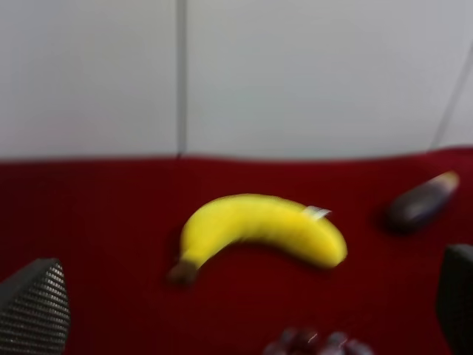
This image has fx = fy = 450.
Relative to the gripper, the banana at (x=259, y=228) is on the right.
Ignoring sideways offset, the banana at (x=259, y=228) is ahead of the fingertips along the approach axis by 31.6 cm.
